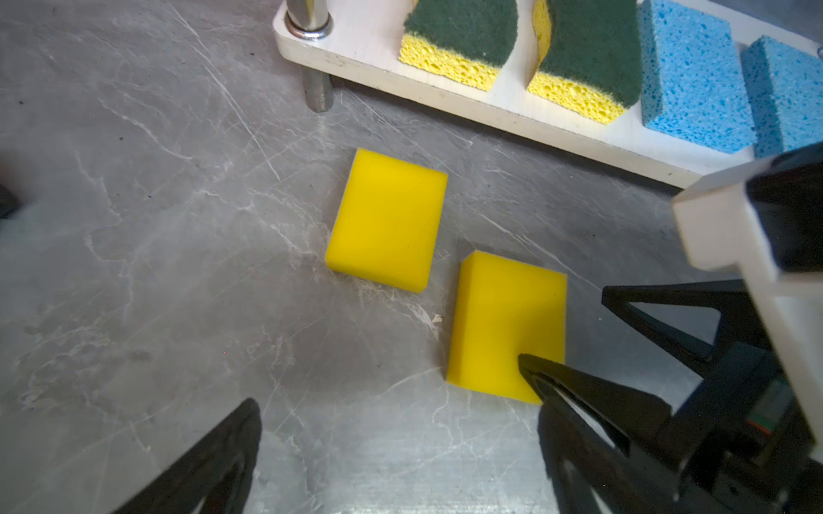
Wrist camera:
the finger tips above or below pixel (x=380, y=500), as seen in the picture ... above
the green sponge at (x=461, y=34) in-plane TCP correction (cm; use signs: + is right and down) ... 4.0, -12.0
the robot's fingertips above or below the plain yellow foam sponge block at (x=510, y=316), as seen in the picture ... below
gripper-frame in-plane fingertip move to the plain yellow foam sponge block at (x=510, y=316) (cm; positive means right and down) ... 7.5, 3.5
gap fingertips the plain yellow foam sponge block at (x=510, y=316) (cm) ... 12.3
